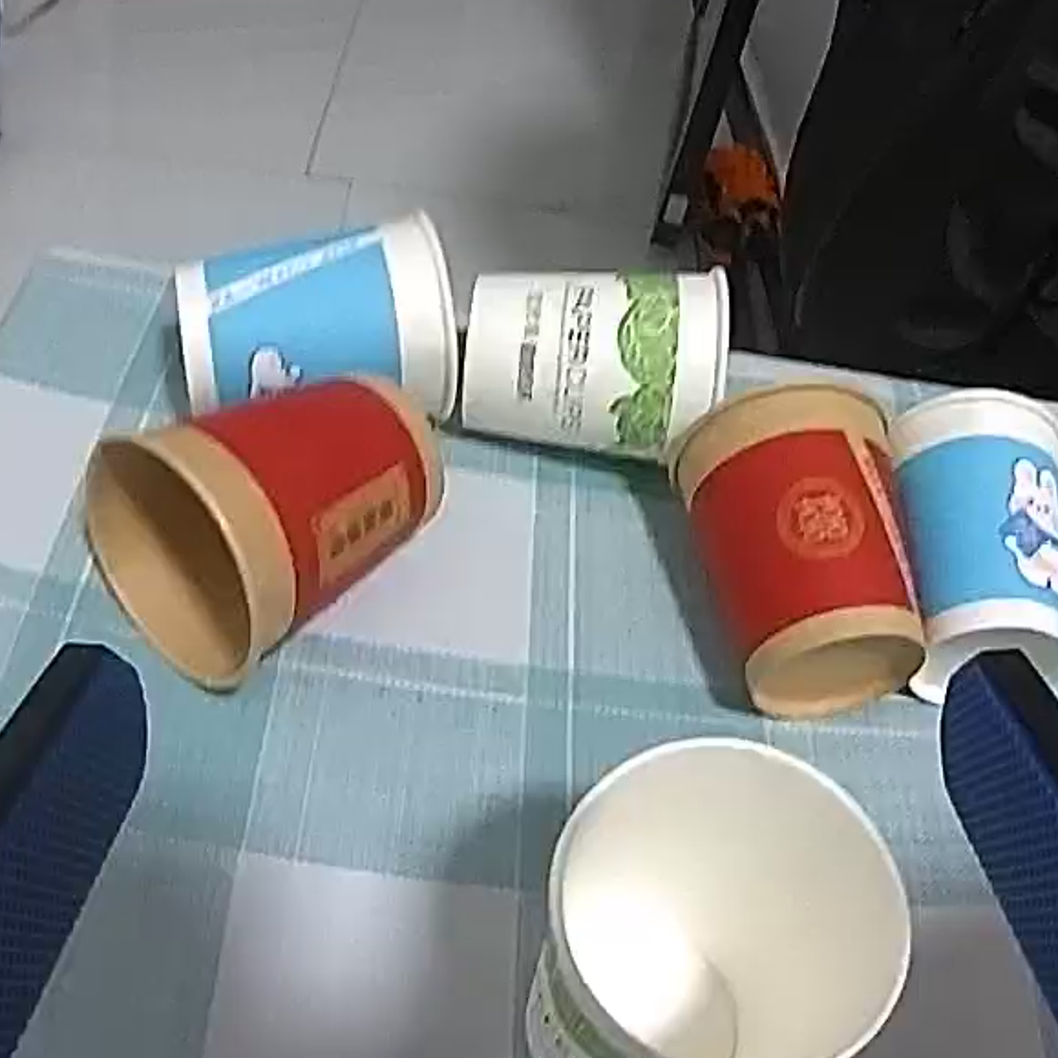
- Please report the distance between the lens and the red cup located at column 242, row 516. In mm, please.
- About 245 millimeters.
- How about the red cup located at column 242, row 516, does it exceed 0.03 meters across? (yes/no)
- yes
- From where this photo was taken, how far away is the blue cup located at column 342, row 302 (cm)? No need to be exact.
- The depth is 32 centimeters.
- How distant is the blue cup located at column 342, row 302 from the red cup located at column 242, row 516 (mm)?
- About 93 millimeters.
